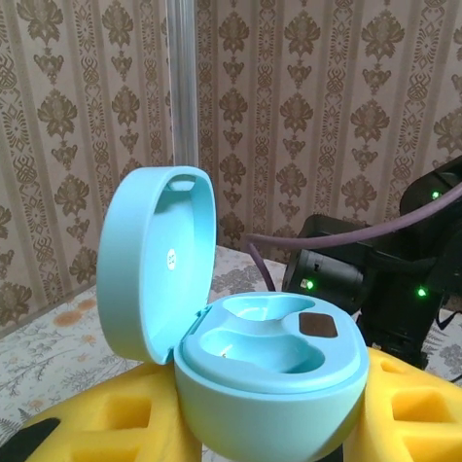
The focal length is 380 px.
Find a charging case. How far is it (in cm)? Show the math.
Location: (263, 378)
Endpoints: (107, 212), (340, 443)
Apparent size = √((340 − 107)² + (443 − 212)²) = 328 px
Real size ≈ 6.2 cm
Distance from the camera = focal length × real size / apparent size = 380 × 6.2 / 328 = 7.2 cm
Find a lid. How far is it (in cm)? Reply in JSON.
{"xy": [159, 231], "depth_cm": 8.7}
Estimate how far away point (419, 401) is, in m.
0.073
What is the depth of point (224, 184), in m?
0.866
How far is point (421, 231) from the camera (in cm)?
26.2
